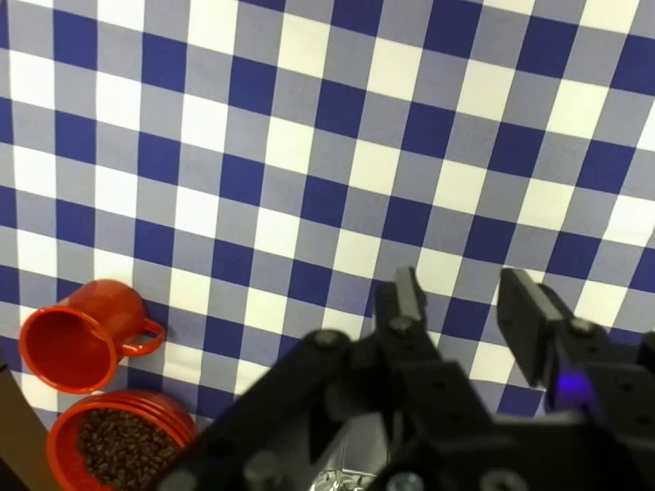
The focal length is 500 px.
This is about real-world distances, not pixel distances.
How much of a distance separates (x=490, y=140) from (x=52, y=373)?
46.8 cm

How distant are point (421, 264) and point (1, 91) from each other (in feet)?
1.402

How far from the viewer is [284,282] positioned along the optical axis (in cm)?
51.4

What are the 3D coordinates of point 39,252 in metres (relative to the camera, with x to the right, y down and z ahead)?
(-0.298, 0.008, 0.547)

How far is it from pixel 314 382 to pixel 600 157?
1.382ft

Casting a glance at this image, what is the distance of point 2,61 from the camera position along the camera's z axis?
0.483 m

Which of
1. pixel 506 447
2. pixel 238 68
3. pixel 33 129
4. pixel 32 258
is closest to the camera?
pixel 506 447

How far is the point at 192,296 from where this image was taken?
536mm

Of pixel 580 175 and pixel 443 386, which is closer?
pixel 443 386

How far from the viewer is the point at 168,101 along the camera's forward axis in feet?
1.547

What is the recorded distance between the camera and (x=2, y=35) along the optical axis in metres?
0.474

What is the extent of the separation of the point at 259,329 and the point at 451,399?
0.459 meters

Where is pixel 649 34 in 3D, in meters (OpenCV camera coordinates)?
(0.264, -0.173, 0.392)

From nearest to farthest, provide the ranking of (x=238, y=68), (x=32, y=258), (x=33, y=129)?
(x=238, y=68), (x=33, y=129), (x=32, y=258)

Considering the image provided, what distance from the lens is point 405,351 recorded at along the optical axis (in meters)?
0.116

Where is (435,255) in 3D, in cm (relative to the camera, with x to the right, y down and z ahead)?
(10.6, 1.0, 48.1)

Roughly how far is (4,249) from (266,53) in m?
0.349

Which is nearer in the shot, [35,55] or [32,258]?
[35,55]

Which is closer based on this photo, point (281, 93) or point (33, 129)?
point (281, 93)

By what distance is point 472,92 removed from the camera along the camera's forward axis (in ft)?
1.405

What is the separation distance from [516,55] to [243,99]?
0.793 feet

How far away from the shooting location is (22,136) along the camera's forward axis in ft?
1.658

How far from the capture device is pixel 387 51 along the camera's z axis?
42.8 centimetres
